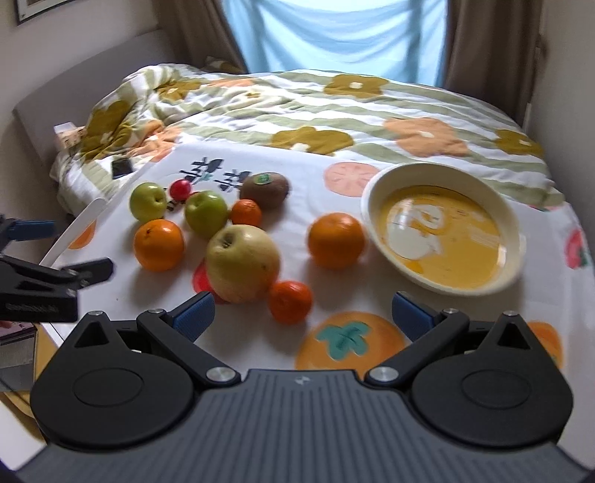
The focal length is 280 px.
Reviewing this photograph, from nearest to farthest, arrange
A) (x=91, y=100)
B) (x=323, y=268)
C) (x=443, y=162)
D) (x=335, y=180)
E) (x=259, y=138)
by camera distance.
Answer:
(x=323, y=268)
(x=335, y=180)
(x=443, y=162)
(x=259, y=138)
(x=91, y=100)

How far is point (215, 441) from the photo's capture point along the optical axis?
3.6cm

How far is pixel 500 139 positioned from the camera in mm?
773

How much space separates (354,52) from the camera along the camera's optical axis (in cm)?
132.5

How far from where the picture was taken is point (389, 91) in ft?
3.338

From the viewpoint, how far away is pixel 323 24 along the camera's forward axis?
125.0cm

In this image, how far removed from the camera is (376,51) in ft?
4.197

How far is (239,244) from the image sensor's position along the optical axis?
0.228 m

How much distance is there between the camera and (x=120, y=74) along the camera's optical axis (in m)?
1.064

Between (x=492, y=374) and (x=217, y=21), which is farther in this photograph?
(x=217, y=21)

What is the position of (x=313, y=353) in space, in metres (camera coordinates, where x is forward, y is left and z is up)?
(0.218, -0.011, -0.105)

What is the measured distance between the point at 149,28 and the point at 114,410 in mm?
1983

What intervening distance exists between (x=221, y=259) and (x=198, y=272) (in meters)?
0.074

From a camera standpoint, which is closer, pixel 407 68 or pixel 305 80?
pixel 305 80

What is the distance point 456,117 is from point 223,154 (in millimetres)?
891

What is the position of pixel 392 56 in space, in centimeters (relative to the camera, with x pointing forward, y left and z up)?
(127.1, -51.6, 97.1)

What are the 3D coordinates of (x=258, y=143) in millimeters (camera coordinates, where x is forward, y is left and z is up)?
(835, 132, 271)

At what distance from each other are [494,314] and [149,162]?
1.806 feet

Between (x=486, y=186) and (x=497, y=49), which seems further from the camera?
(x=497, y=49)

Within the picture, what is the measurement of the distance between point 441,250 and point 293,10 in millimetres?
1611

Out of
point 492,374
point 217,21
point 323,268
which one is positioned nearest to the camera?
point 492,374

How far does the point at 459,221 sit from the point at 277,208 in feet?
0.746

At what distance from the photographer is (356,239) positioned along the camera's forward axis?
0.823 ft
